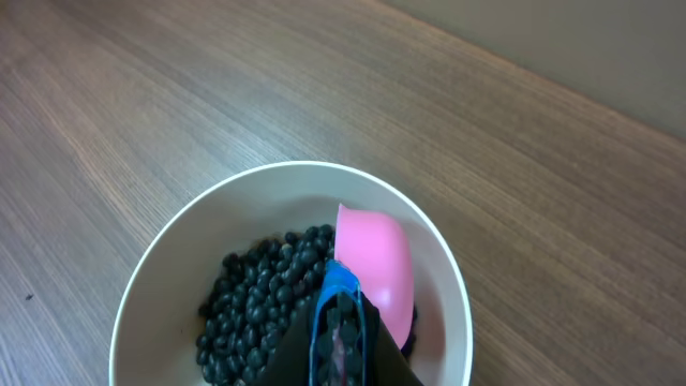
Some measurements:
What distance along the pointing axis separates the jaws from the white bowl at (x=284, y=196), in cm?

12.4

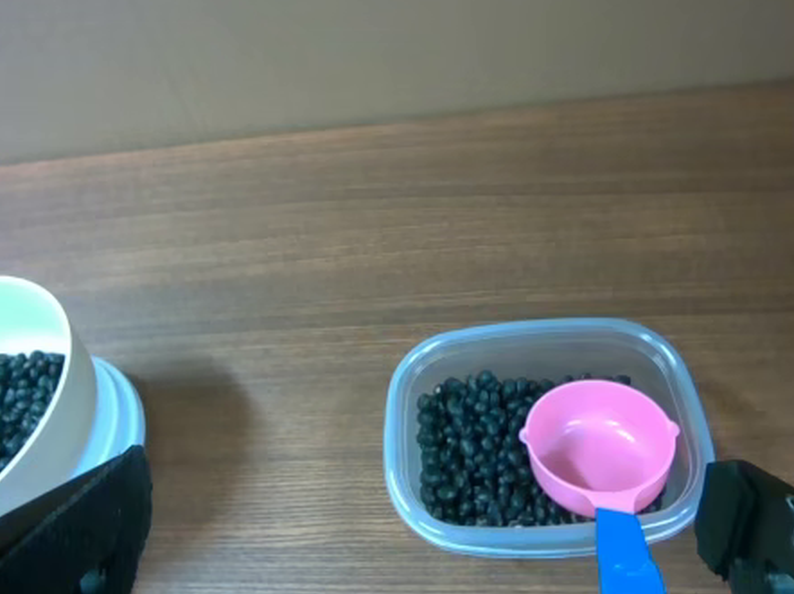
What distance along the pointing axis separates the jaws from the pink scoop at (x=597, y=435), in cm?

18.8

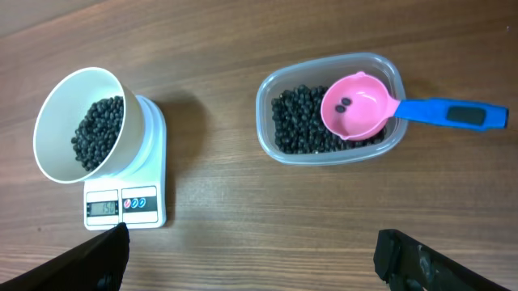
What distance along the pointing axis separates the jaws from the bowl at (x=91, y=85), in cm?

33.2

